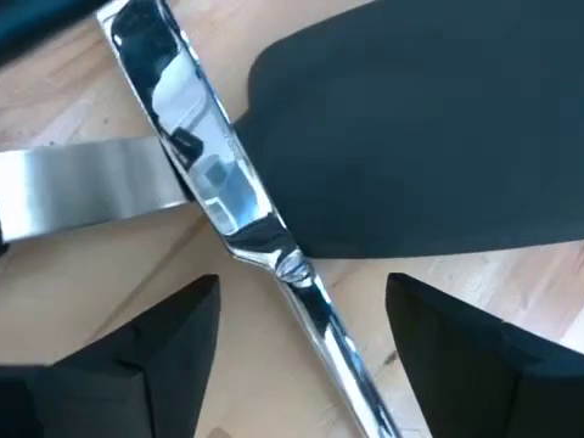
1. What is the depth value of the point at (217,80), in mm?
108 mm.
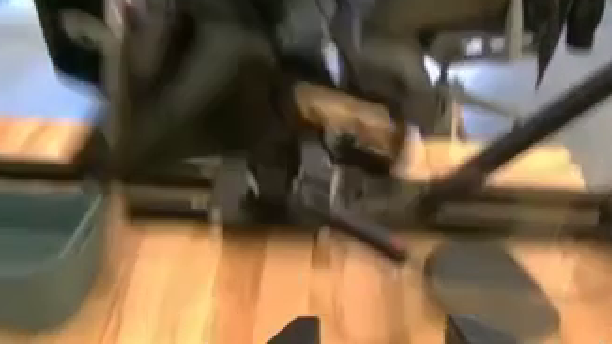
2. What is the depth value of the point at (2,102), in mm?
2534 mm.
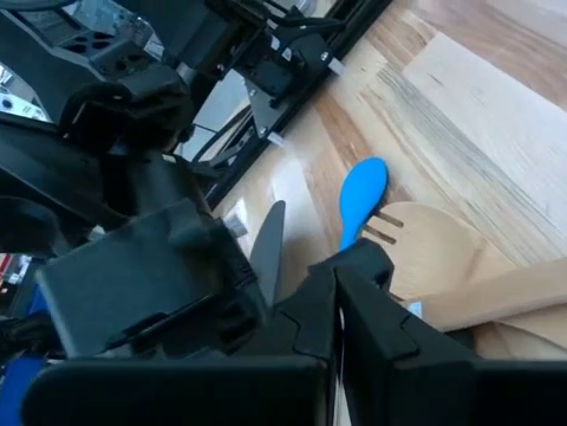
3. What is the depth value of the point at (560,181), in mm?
193 mm.
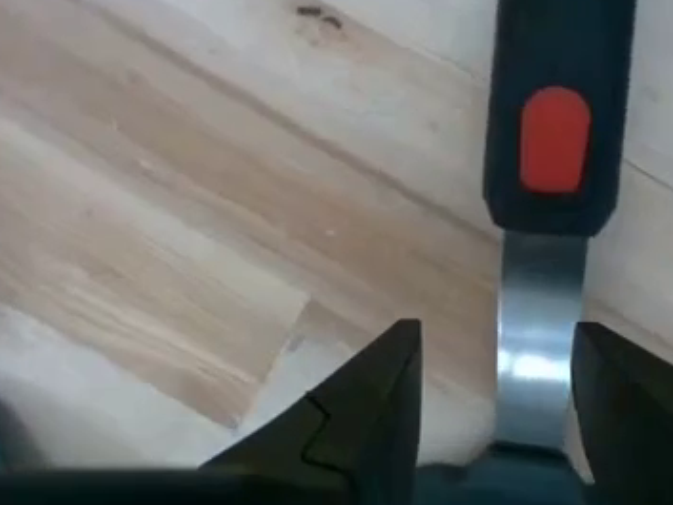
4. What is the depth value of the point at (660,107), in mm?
123 mm.
